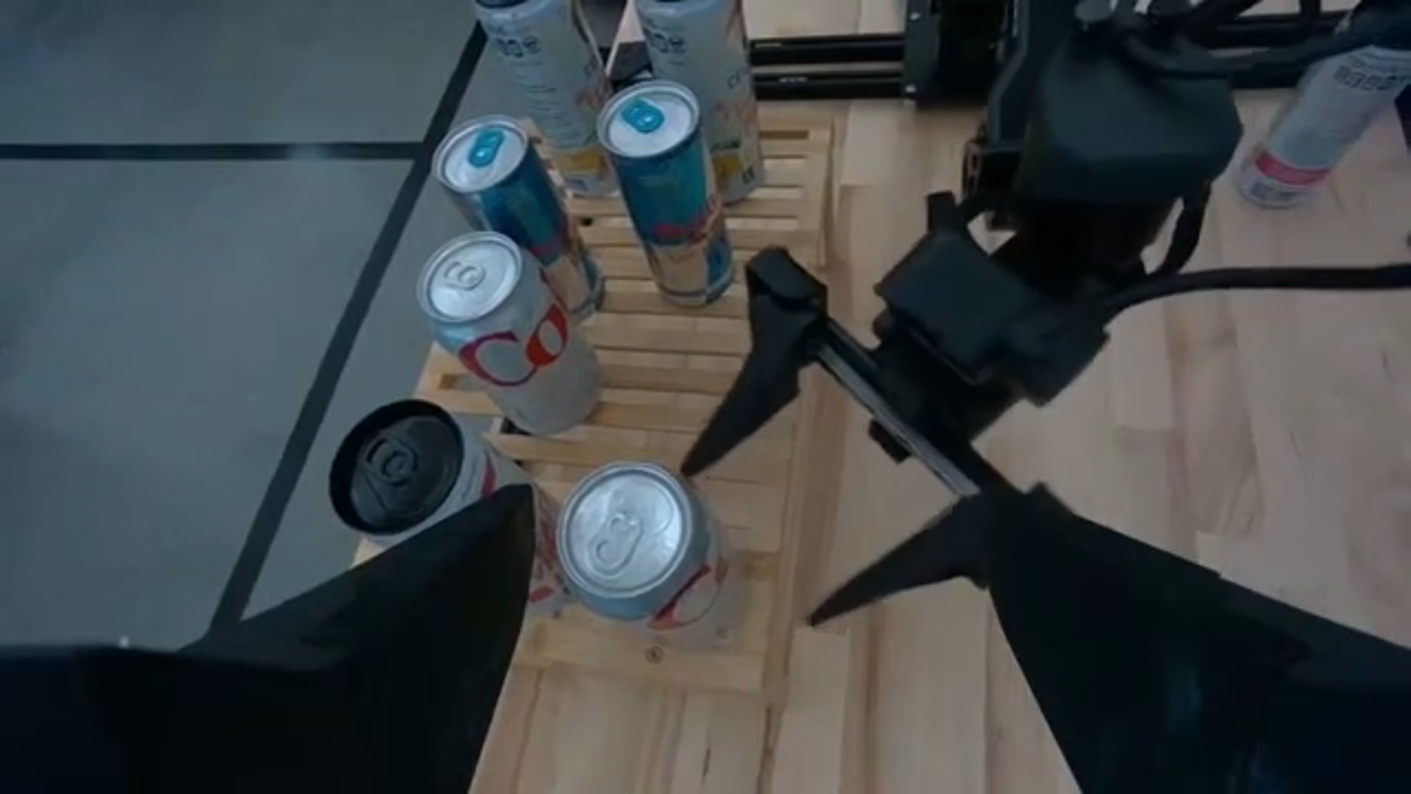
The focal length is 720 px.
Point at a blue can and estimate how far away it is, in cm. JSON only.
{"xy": [488, 164], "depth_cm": 36.1}
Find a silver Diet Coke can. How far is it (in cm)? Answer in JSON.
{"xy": [413, 470], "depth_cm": 26.3}
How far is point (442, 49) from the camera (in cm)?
241.5
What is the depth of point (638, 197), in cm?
37.1
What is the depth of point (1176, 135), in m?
0.229
